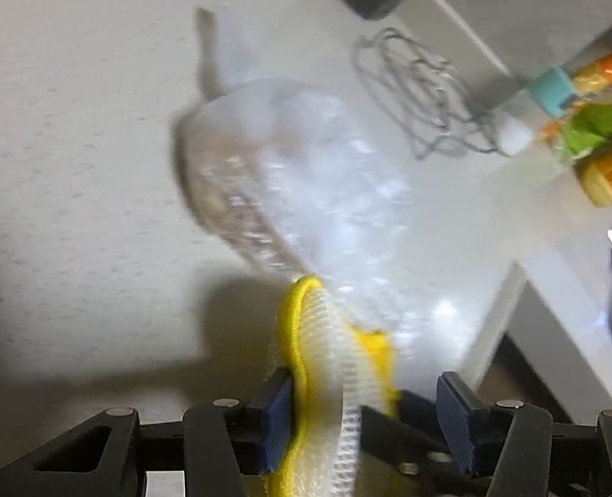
**Distance of the spot at (58, 268) relative to the spot at (607, 436)?
A: 18.3 centimeters
B: 6.7 centimeters
C: 11.1 centimeters**
A

**From the camera's point of view, is the spot at (254, 378) or the spot at (110, 361) farther away?
A: the spot at (254, 378)
B: the spot at (110, 361)**
A

**Determine the distance from the spot at (254, 378) to the spot at (596, 222).
A: 121.9 centimeters
B: 65.2 centimeters**
B

**Between the spot at (338, 117) and the spot at (58, 268), which is nearer the lens?
A: the spot at (338, 117)
B: the spot at (58, 268)**
B

**Distance of the spot at (596, 222) from the lens?
A: 187.5 centimeters
B: 64.8 centimeters
C: 92.3 centimeters
D: 131.6 centimeters**
B

**What's the depth of the spot at (150, 188) in this frame?
A: 21.8 centimeters
B: 31.9 centimeters**
A

**In this picture, how far from the camera is the spot at (607, 436)?
A: 3.5 centimeters
B: 7.3 centimeters
C: 15.2 centimeters**
B

**Please determine how far apart the spot at (150, 188) and the spot at (110, 361) are.
A: 4.7 centimeters
B: 8.6 centimeters**
B

